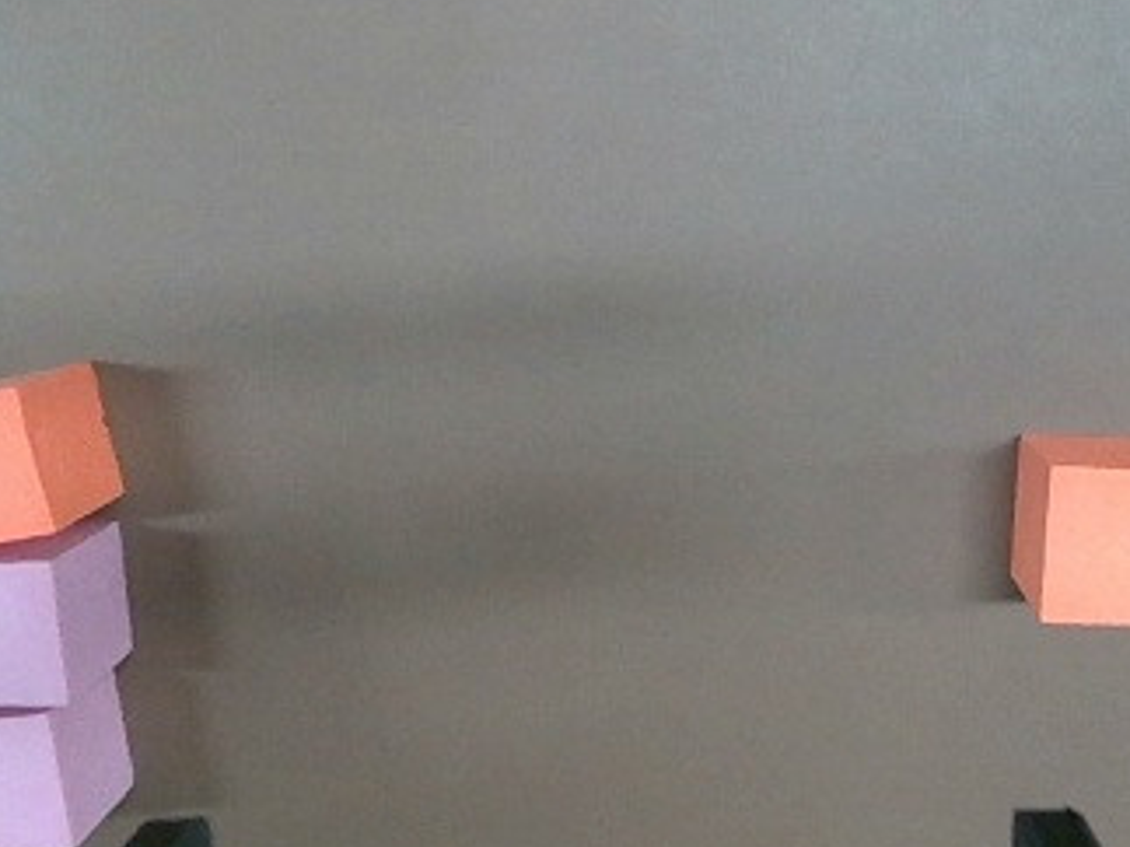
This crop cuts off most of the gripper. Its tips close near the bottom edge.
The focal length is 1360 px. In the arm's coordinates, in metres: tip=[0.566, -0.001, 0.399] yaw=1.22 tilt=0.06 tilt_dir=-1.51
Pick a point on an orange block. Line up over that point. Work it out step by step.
Orange block: pixel (1107, 526)
Going straight down, the gripper lands at: (722, 349)
Gap right in the image ≈ 0.146 m
Gap up in the image ≈ -0.061 m
Image right, in the arm's axes = (cos(yaw), sin(yaw)) = (cos(1.22), sin(1.22)) = (0.344, 0.939)
Image up, in the arm's axes = (-sin(yaw), cos(yaw)) = (-0.939, 0.344)
Move = gap right * image right + gap up * image up = 0.146 * (0.344, 0.939) + (-0.061) * (-0.939, 0.344) = (0.108, 0.116) m
Goal = tip + move = (0.566, -0.001) + (0.108, 0.116) = (0.674, 0.115) m
Distance to move = sqrt(0.108^2 + 0.116^2) = 0.158 m
Lined up before the move (within 0.02 m)? 0.158 >= 0.02, so no
